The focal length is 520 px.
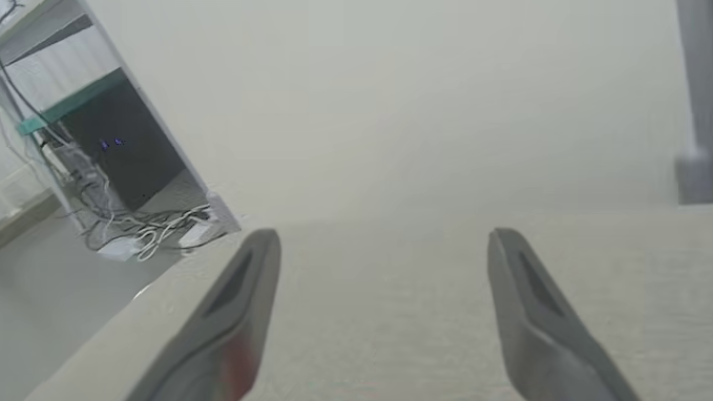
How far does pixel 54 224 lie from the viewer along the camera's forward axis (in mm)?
2298

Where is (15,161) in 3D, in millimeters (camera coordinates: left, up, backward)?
(1466, 170, -2257)

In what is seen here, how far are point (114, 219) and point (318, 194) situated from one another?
118.9 cm

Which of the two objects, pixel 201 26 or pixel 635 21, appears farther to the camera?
pixel 201 26

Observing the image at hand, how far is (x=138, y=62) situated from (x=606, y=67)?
867mm

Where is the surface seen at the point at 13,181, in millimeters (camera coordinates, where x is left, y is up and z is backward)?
(1464, 83, -2241)

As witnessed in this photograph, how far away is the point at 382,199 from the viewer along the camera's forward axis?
3.038ft

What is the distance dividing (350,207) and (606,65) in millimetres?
529

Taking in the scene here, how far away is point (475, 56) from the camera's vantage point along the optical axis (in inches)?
26.32

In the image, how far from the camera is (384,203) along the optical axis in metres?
0.922

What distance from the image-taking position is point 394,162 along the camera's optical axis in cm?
85.8

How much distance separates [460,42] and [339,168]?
34.9 centimetres

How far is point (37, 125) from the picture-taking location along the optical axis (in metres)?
1.787

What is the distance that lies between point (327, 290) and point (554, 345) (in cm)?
35.3

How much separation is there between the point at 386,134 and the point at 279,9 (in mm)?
250

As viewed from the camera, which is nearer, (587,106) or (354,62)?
(587,106)

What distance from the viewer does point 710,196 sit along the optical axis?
2.010 ft

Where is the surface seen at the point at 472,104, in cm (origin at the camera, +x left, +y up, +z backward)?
(-15.9, 13.4, -71.3)

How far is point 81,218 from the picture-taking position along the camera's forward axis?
6.573ft

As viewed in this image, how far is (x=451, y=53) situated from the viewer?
683 millimetres

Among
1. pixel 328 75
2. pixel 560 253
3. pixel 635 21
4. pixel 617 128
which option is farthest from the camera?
pixel 328 75

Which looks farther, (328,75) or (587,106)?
(328,75)

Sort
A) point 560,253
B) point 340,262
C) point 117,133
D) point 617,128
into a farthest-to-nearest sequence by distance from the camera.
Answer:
point 117,133
point 617,128
point 340,262
point 560,253
